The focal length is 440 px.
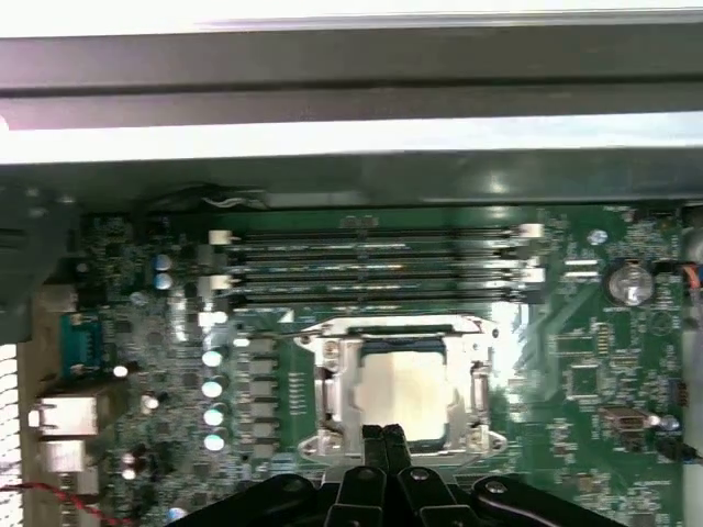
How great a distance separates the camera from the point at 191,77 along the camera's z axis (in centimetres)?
6.4

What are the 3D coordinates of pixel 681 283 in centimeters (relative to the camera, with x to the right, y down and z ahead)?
(16.7, 0.7, 21.7)

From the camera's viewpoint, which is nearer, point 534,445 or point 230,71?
point 230,71

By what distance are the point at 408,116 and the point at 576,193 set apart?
16.3cm

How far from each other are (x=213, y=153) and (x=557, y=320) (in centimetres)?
20.0

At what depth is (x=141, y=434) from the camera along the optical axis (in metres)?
0.216

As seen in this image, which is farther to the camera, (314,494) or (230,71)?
(314,494)

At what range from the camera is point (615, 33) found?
0.063 meters

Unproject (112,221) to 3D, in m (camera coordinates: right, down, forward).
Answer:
(-0.118, -0.024, 0.214)

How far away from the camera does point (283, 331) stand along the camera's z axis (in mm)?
215

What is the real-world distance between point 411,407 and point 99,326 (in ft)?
0.520

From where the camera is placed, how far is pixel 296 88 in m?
0.065

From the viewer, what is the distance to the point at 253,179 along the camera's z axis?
0.166m

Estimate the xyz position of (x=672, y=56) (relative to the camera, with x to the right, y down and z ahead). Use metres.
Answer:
(0.048, -0.032, 0.064)

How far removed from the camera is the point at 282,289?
214mm

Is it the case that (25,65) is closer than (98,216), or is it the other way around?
(25,65)

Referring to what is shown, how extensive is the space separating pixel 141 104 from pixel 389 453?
114 mm

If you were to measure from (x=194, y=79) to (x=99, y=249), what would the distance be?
18.2 cm

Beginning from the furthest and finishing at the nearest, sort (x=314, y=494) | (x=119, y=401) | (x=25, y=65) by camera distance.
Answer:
(x=119, y=401) → (x=314, y=494) → (x=25, y=65)

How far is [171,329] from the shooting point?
0.215 m

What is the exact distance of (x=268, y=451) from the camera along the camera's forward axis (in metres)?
0.210

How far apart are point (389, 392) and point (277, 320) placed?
65 mm

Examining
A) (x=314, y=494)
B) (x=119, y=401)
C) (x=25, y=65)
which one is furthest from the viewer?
(x=119, y=401)
